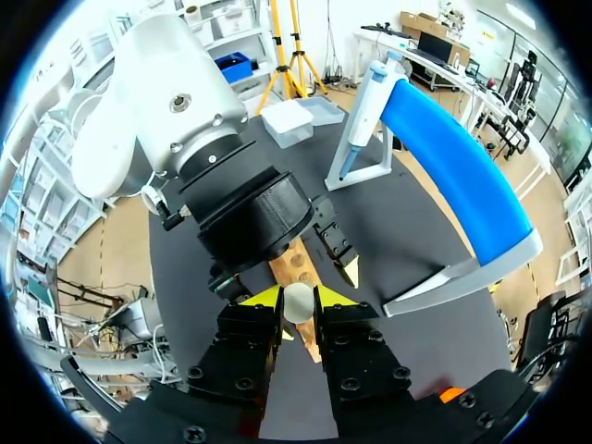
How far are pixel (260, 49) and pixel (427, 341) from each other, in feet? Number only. 8.0
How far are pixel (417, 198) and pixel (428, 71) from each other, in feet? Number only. 9.7
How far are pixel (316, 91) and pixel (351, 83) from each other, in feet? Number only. 1.7
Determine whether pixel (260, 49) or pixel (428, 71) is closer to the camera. pixel (260, 49)
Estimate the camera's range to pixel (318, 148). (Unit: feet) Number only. 1.6
